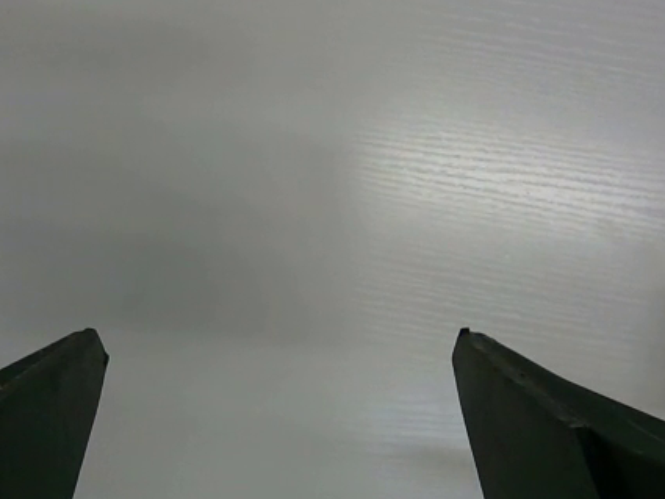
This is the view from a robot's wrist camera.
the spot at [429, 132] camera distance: 283 millimeters.
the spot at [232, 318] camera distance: 293 millimeters.
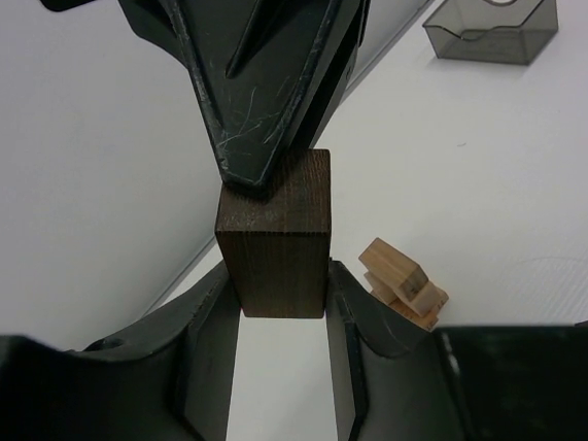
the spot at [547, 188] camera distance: 412 millimeters.
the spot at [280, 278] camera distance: 125 millimeters.
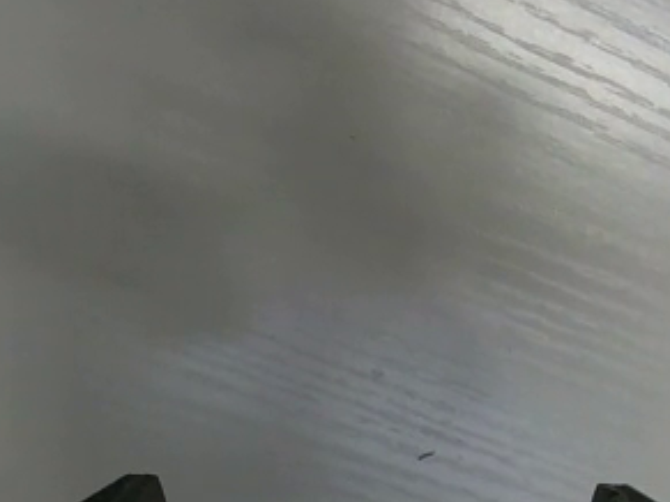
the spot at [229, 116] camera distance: 173 millimeters.
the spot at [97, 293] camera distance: 183 millimeters.
